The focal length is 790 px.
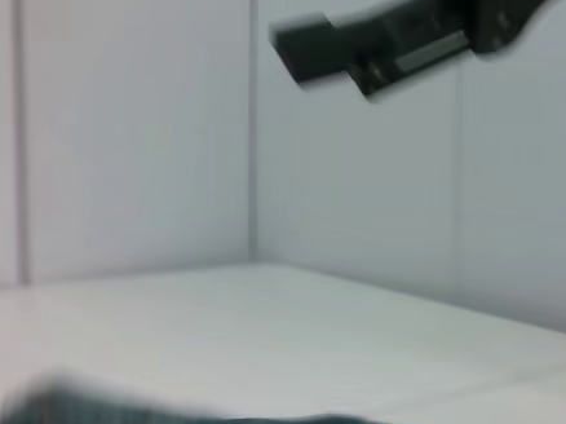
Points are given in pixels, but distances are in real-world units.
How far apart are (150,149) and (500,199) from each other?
48.1 cm

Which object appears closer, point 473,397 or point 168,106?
point 473,397

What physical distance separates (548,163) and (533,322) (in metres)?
0.180

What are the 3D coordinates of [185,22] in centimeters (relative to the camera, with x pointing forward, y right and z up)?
(112.6, -14.0, 27.3)

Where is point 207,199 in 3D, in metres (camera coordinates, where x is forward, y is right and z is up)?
(1.172, -0.113, 0.018)

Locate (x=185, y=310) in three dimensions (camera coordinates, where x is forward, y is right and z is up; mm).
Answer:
(883, -109, -111)

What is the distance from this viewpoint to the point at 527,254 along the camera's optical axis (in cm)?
89.8

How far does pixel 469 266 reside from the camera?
95.7cm

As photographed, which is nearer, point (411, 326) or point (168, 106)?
point (411, 326)

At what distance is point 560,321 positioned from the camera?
0.870 meters

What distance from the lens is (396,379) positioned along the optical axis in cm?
64.8

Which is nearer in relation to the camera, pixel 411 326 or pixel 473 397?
pixel 473 397

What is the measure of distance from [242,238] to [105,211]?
24.0 cm

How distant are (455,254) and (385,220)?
117 mm

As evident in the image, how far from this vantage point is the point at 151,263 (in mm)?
1116

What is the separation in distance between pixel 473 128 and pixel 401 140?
0.364ft

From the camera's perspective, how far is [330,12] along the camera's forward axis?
3.636 ft

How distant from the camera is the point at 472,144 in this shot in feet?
3.101

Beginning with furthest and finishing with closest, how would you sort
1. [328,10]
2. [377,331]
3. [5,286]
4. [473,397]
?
1. [328,10]
2. [5,286]
3. [377,331]
4. [473,397]

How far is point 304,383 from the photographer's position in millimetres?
631

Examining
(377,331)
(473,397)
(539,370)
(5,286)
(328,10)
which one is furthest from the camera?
(328,10)

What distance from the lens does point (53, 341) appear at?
0.742 m

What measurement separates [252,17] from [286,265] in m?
0.385
